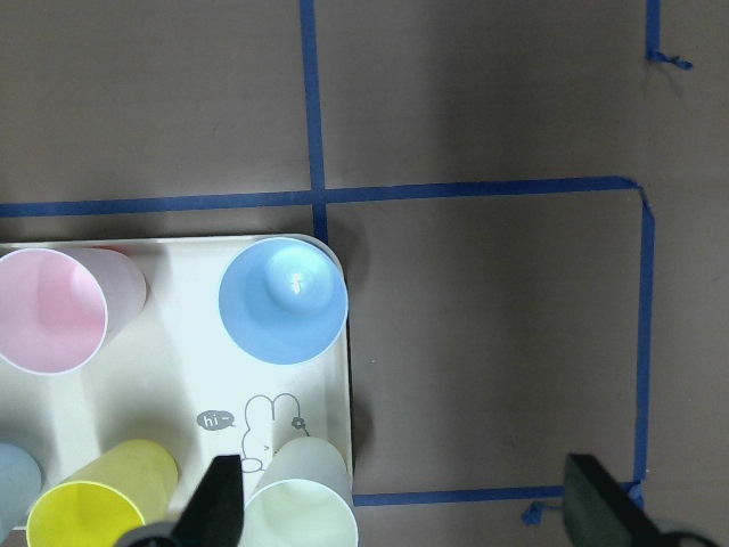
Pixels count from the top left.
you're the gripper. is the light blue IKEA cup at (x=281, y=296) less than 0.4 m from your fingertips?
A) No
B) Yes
B
